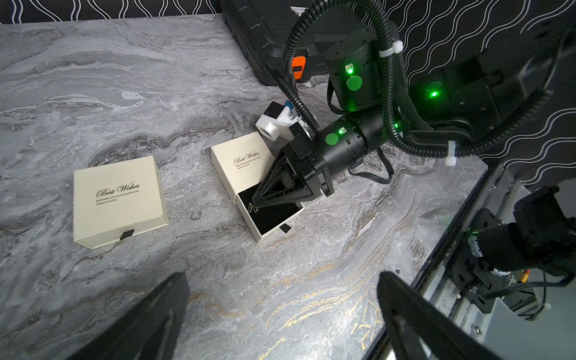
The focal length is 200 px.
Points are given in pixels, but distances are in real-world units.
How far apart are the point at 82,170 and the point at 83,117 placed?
0.402 ft

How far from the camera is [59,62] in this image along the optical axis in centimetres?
33.5

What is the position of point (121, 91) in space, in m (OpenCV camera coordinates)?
(-0.274, -0.124, 0.338)

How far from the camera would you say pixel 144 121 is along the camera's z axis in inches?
12.68

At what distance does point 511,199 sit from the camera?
1.529 ft

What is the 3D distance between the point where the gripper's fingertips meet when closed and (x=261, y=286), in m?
0.179

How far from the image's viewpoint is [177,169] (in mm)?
297

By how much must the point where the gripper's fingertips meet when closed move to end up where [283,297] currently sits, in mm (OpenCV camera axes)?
(-1, 98, 155)

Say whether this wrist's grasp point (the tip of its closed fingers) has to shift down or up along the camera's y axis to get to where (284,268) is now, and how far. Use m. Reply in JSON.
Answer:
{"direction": "down", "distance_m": 0.072}

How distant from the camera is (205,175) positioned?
0.997ft

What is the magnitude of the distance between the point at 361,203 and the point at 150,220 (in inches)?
12.32

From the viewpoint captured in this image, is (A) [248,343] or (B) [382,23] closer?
(B) [382,23]

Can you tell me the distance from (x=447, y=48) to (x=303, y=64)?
0.425 meters

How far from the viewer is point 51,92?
1.001 ft

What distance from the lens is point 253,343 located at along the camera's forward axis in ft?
0.725

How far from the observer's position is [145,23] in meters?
0.443

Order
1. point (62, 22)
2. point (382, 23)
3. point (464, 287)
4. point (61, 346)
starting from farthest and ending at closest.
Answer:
1. point (62, 22)
2. point (464, 287)
3. point (61, 346)
4. point (382, 23)

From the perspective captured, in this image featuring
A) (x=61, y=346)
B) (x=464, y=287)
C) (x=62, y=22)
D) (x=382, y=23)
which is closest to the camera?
(x=382, y=23)

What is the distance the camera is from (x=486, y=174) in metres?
0.499

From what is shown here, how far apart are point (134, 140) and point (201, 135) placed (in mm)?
95

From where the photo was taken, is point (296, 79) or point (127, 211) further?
point (296, 79)

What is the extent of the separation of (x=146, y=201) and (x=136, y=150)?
106 millimetres

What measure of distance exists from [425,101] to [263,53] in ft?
0.982

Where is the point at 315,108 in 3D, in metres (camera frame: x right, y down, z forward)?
(0.071, -0.129, 0.451)

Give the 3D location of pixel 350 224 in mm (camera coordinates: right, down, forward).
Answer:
(109, 83, 327)

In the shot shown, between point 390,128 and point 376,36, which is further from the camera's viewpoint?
point 390,128

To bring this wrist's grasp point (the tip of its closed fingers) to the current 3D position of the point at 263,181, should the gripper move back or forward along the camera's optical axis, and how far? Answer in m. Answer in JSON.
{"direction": "forward", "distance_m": 0.174}
